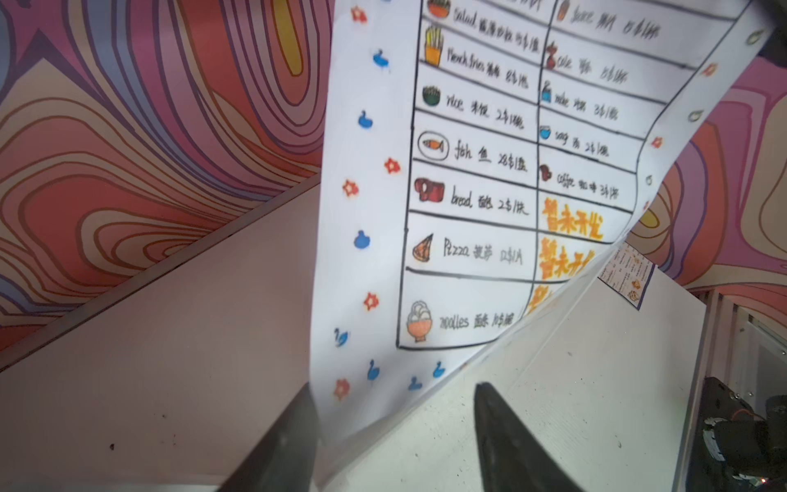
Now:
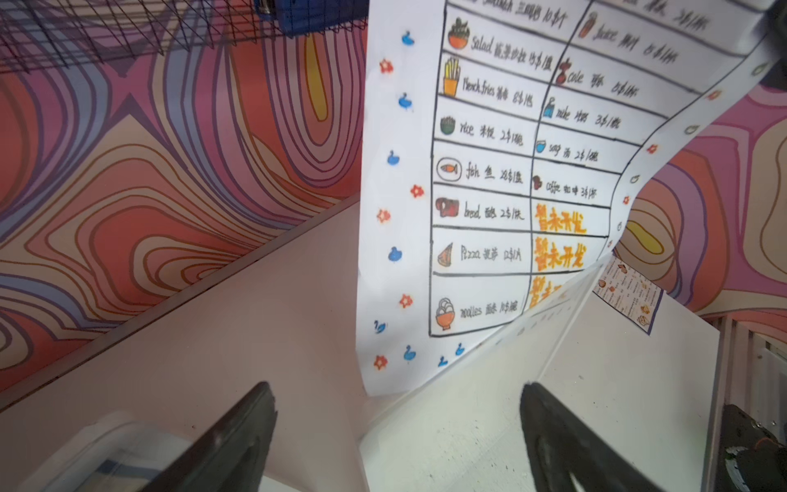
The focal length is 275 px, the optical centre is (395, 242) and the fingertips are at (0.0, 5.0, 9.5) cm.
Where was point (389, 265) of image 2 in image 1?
[354, 253]
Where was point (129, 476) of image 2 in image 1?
out of view
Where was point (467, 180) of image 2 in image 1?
[455, 160]
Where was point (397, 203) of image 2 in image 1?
[367, 177]
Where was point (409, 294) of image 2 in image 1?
[376, 292]
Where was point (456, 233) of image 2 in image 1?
[439, 222]
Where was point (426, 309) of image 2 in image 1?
[394, 313]
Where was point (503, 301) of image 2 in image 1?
[497, 313]
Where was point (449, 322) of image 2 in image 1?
[424, 332]
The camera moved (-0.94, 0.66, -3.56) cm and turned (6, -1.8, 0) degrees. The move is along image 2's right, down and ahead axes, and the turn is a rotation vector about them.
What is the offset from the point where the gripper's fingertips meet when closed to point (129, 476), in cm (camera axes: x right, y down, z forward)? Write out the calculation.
In image 1: out of view, so can't triangulate
Depth ≈ 12.0 cm
Right of the camera ≈ -11.6 cm
Down from the camera ≈ 9.6 cm
From the fingertips = (right, down, depth) − fingertips = (-11.6, 9.6, 12.0) − (0.0, 5.0, 9.5) = (-11.6, 4.6, 2.5) cm
Between the fingers? no
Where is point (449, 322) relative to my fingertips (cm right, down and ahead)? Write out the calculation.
In image 1: (424, 332)
Lens distortion: small
Without the rotation = (424, 332) rotated by (-6, 1.8, 0) degrees = (434, 366)
Parallax in y = 366 − 322 = 44 px
Pixels from centre = 366 − 242 = 124 px
Depth = (focal length × move down − pixels from centre × move ahead) / parallax = (275 × 0.66 − 124 × (-3.56)) / 44 = (181.5 − (-441.44)) / 44 = 622.94 / 44 = 14.2 cm
Right of the camera ≈ 2.8 cm
Down from the camera ≈ 3.9 cm
From the fingertips = (right, down, depth) − fingertips = (2.8, 3.9, 14.2) − (0.0, 5.0, 9.5) = (2.8, -1.1, 4.7) cm
Between the fingers? no
